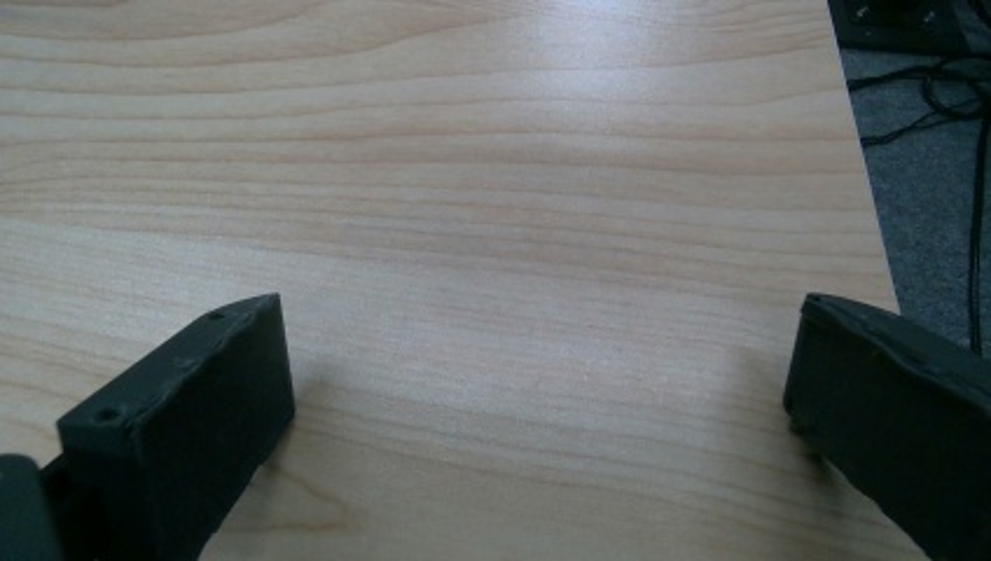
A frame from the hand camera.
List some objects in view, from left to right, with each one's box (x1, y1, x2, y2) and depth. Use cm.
1. black cable: [846, 65, 933, 94], 114.2 cm
2. black cable: [860, 101, 975, 147], 107.2 cm
3. black cable: [921, 54, 991, 119], 114.0 cm
4. black cable: [968, 115, 991, 355], 104.5 cm

